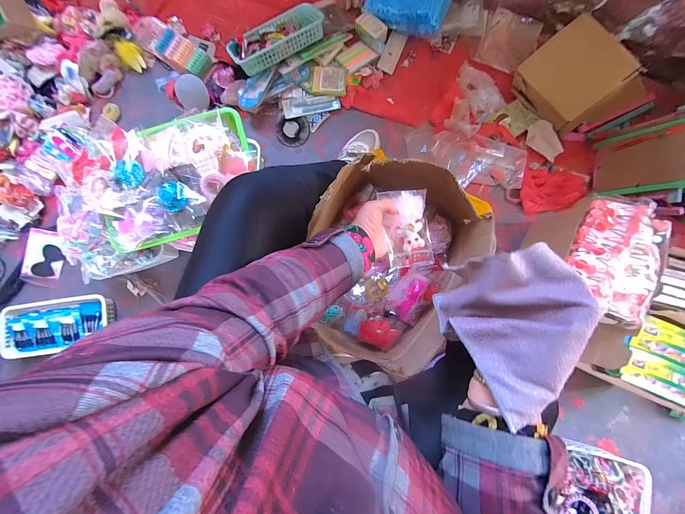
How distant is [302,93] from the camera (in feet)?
2.68

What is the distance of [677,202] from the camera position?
672 mm

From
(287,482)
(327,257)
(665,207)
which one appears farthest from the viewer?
(665,207)

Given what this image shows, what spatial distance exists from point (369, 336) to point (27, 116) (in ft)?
3.44

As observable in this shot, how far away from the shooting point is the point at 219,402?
0.524 ft

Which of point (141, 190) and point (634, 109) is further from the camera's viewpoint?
point (634, 109)

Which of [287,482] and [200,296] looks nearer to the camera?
[287,482]

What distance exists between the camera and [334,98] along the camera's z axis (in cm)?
81.8

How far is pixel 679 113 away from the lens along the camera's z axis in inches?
27.12

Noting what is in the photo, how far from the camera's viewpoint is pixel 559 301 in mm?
278

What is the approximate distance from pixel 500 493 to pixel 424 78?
3.131ft

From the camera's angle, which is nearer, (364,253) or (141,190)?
(364,253)

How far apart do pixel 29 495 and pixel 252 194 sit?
1.081ft

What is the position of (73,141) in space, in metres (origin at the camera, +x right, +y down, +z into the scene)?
(-0.706, -0.304, 0.756)

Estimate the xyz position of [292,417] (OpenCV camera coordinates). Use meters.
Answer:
(-0.034, 0.108, 0.193)

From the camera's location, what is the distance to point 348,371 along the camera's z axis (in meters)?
0.50

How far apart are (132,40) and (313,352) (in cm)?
99.6

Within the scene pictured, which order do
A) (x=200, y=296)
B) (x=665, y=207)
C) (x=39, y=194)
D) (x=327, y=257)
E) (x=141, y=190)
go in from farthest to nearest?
(x=39, y=194), (x=665, y=207), (x=141, y=190), (x=327, y=257), (x=200, y=296)

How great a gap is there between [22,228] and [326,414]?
3.448 feet

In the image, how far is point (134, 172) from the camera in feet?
1.79

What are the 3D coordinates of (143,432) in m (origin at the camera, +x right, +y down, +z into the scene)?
(-0.082, 0.072, 0.118)

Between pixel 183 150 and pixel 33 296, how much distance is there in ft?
2.26

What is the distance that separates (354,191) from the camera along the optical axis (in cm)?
71.8
